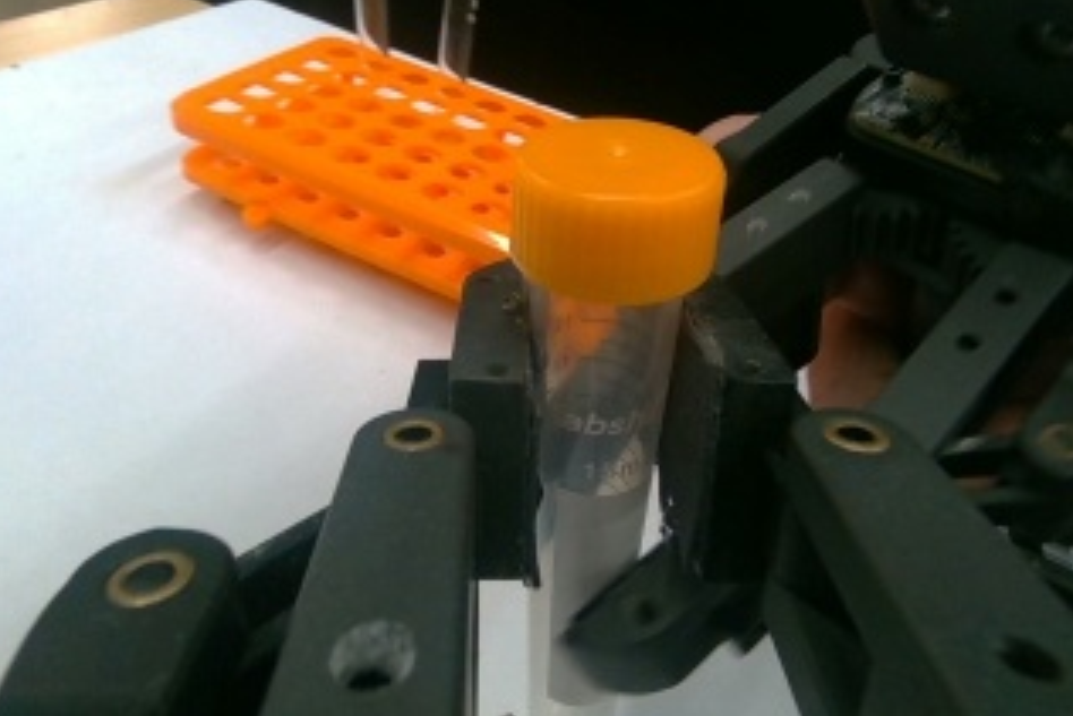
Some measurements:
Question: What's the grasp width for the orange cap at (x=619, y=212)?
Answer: about 2.2 centimetres

